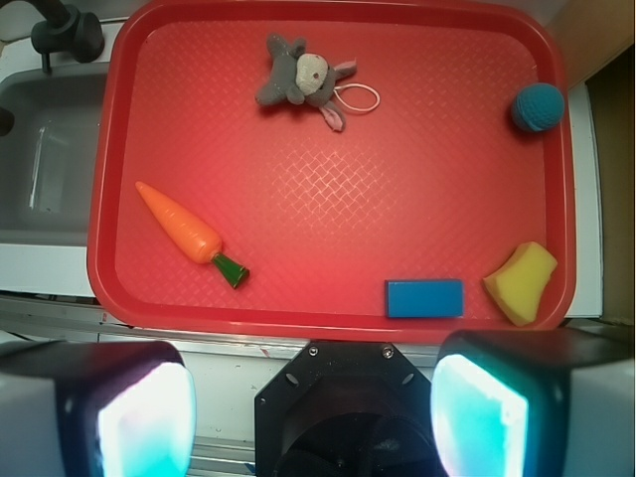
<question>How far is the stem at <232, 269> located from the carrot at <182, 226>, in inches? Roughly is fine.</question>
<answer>2 inches.</answer>
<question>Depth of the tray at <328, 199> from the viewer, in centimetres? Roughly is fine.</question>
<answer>29 centimetres.</answer>
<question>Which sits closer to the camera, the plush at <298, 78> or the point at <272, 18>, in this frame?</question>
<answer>The plush at <298, 78>.</answer>
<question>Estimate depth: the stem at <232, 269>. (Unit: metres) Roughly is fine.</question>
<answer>0.27 metres.</answer>
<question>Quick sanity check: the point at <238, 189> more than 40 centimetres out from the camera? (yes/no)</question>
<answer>No.</answer>
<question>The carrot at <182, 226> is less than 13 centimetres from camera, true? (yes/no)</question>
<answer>No.</answer>
